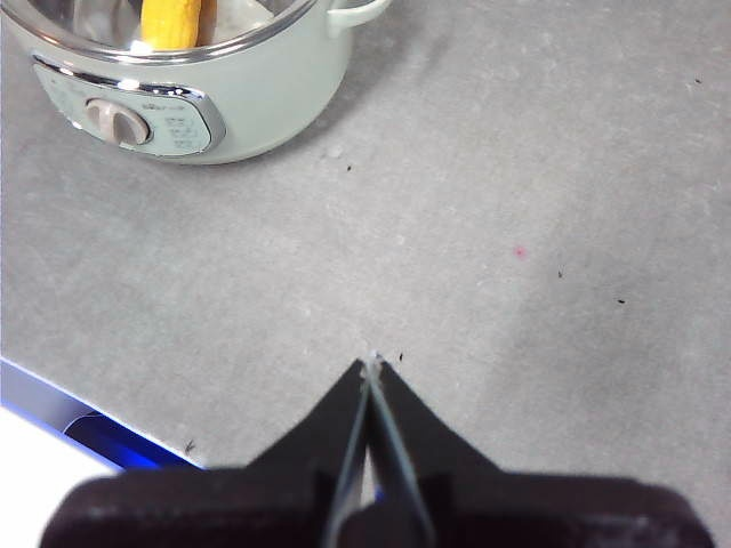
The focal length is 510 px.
What's the distance between the pot at (264, 97) and the bright yellow corn cob at (174, 24)? 9.3 cm
How far into the scene is the bright yellow corn cob at (174, 24), counting from the camera? 37.3 cm
Calculate the distance from the spot at pixel (567, 433) to the spot at pixel (329, 330). 19.3 cm
Depth-wise, which is further back, the spot at pixel (398, 392) or the pot at (264, 97)? the pot at (264, 97)
